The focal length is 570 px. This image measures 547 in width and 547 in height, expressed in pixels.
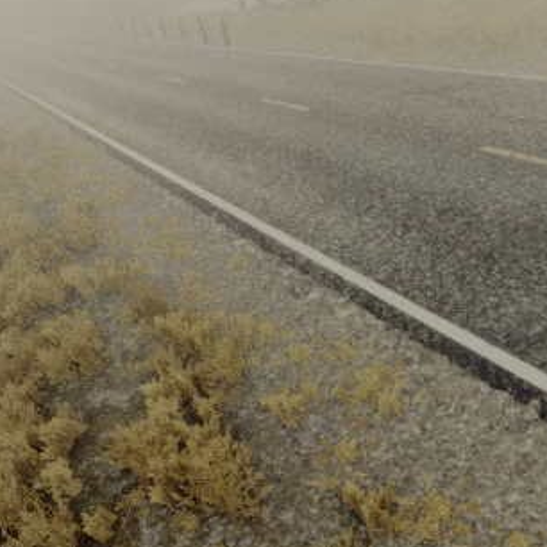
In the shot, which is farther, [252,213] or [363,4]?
[363,4]

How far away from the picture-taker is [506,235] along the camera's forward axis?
22.9ft

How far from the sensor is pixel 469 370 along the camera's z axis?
5.41 metres

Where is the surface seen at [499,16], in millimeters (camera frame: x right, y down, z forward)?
(6771, -7512, 17462)

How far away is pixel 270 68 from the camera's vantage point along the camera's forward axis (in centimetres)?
1846

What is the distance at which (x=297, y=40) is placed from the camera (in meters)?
22.4

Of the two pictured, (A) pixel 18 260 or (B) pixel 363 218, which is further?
(A) pixel 18 260

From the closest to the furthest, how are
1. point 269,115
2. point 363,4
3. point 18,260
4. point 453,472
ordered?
point 453,472, point 18,260, point 269,115, point 363,4

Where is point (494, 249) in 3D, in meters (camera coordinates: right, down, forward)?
(2.67, -0.26, 6.80)

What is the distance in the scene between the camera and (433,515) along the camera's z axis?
416cm

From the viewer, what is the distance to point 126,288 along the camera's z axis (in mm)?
8653

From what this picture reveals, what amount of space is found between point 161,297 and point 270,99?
361 inches

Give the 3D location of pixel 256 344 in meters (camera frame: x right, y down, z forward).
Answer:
(-0.18, 0.83, 6.46)

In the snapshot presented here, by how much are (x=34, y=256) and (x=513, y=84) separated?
982 centimetres

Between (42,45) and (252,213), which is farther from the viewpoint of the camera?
(42,45)

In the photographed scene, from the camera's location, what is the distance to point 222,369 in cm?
577

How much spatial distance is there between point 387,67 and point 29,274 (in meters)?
11.2

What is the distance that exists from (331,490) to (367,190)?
5500mm

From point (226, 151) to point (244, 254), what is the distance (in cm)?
444

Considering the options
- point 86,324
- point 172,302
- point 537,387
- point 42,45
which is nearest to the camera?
point 537,387

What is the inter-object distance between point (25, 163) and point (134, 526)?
12.4 m

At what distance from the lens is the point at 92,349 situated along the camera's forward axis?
698 centimetres

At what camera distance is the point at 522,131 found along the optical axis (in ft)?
31.4
